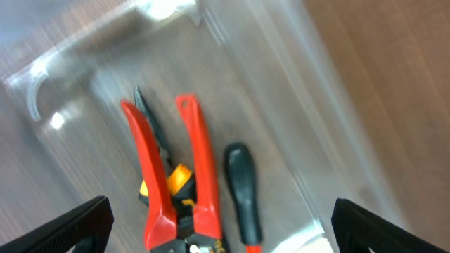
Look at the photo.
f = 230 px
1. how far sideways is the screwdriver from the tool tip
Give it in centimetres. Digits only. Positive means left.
-1.0
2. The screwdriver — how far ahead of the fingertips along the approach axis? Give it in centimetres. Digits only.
6.8
